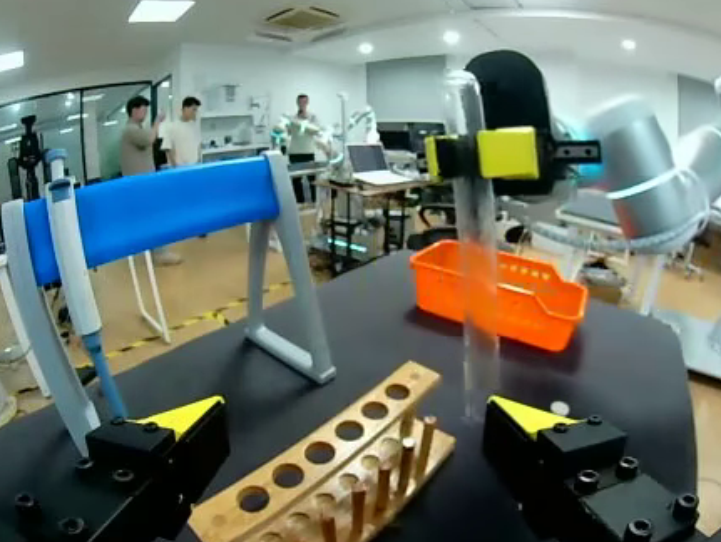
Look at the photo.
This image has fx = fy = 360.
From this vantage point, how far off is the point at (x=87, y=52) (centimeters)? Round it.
About 290cm.

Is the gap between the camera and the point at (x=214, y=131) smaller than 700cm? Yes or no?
Yes.

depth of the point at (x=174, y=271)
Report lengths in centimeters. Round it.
About 281cm.

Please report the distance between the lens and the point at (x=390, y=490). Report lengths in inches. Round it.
About 10in.

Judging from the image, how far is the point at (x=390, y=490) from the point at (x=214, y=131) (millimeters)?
About 4880mm.

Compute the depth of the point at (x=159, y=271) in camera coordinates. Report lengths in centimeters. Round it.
About 281cm.

